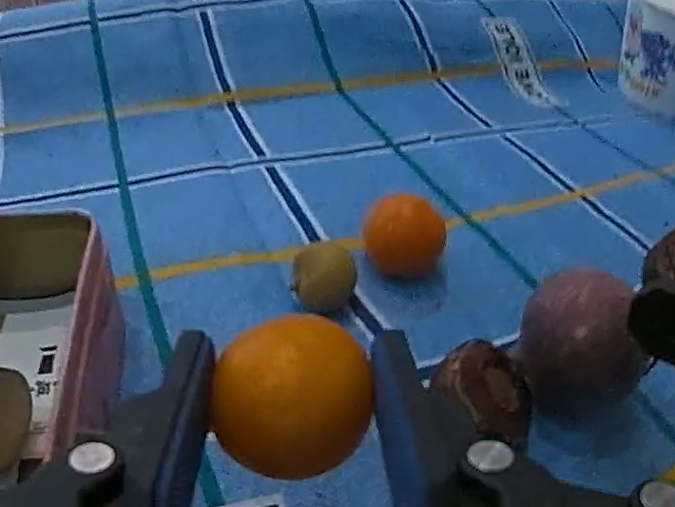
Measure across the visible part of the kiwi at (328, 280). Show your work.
True size ≈ 2.5 cm
Endpoints: (292, 280), (356, 280)
Size in the image = 356 - 292 = 64 px
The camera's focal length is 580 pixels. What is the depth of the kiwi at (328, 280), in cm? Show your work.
Depth = focal length × true size / size in the image = 580 × 2.5 / 64 = 22.7 cm
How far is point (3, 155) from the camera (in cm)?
32.4
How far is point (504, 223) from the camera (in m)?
0.275
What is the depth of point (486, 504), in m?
0.070
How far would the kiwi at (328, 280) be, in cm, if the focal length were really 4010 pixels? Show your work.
Depth = focal length × true size / size in the image = 4010 × 2.5 / 64 = 156.6 cm
